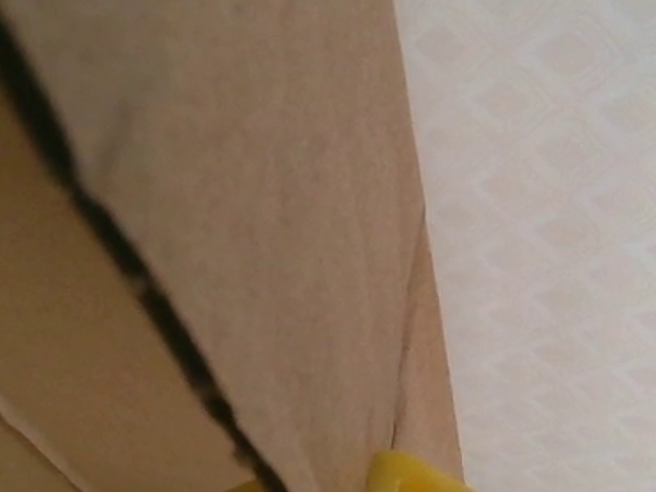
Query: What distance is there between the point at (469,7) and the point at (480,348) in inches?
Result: roughly 11.5 inches
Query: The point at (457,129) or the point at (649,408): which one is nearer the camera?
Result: the point at (457,129)
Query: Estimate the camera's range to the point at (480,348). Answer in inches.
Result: roughly 22.5 inches
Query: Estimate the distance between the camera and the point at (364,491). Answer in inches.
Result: roughly 3.1 inches
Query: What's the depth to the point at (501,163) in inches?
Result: roughly 17.1 inches
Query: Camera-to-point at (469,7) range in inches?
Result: roughly 14.8 inches
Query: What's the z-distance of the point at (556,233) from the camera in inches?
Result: roughly 17.8 inches
